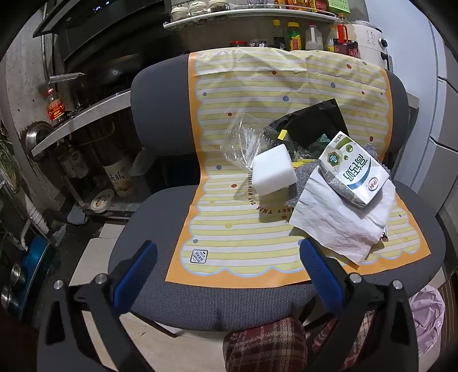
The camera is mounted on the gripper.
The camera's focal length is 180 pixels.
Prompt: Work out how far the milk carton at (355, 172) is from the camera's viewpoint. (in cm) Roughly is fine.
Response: 21 cm

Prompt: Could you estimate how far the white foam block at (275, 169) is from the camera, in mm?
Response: 266 mm

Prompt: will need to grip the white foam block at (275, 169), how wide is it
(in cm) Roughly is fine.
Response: 7 cm

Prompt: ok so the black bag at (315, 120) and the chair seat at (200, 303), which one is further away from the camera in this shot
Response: The black bag

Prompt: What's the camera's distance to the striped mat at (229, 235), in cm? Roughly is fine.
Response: 33 cm

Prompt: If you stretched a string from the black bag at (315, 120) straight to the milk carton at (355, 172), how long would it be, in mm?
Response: 170 mm

